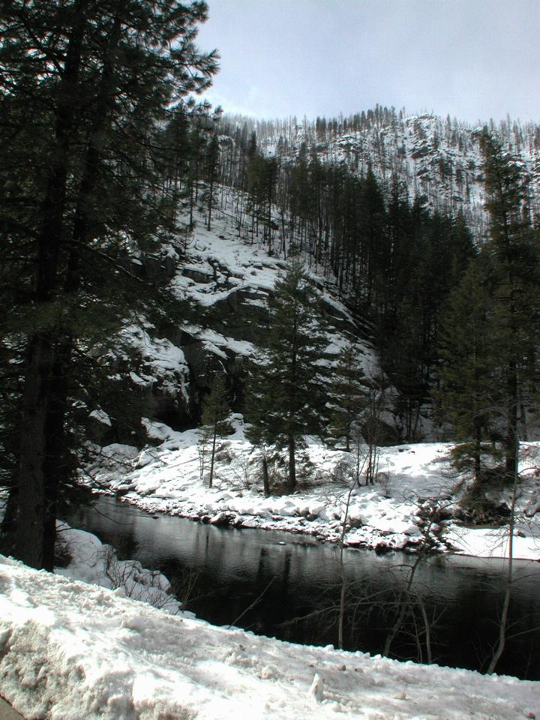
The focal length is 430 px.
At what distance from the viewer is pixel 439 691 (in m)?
2.93

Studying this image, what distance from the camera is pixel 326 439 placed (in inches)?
1088

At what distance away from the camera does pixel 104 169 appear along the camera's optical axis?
6.60 meters

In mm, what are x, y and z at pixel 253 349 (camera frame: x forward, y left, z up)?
(36531, 1360, 854)

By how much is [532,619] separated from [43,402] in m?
12.4

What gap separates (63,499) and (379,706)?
20.9 feet

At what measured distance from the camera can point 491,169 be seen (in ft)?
66.8

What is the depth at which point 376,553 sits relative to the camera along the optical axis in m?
17.3

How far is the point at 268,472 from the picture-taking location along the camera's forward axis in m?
27.2

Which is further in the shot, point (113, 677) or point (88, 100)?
point (88, 100)

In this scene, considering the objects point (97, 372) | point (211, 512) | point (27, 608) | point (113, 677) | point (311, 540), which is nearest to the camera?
point (113, 677)

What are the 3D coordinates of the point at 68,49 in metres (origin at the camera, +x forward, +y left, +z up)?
(6.05, 2.81, 4.33)

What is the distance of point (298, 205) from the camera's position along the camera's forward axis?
183ft

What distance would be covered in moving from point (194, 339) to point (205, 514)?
16461mm

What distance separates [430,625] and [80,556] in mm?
9045

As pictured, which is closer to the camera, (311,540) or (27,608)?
(27,608)

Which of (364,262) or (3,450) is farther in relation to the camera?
(364,262)

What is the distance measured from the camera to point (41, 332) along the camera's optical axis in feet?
17.9

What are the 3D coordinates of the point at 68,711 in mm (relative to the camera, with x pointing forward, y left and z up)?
(2092, 972, -1697)

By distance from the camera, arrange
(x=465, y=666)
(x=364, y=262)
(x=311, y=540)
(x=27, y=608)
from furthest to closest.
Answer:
(x=364, y=262), (x=311, y=540), (x=465, y=666), (x=27, y=608)

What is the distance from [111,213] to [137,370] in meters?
2.46

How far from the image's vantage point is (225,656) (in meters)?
2.69

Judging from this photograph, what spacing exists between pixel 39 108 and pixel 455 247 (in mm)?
42275
